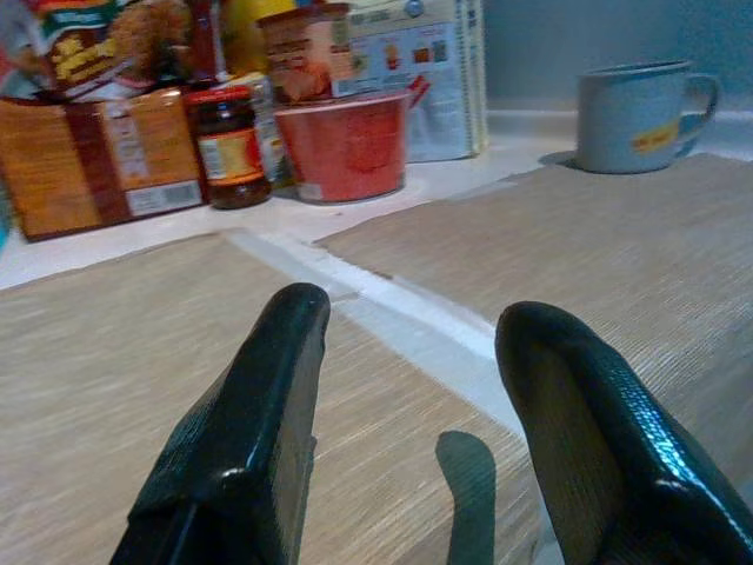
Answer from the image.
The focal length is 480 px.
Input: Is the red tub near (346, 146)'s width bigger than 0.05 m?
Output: Yep
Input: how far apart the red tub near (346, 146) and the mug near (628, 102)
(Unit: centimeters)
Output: About 23.0 cm
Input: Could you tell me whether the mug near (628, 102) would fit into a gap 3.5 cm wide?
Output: Nope
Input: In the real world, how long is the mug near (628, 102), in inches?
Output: About 4.7 in
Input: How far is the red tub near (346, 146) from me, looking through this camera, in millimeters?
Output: About 408 mm
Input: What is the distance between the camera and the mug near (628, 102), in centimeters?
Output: About 37.8 cm
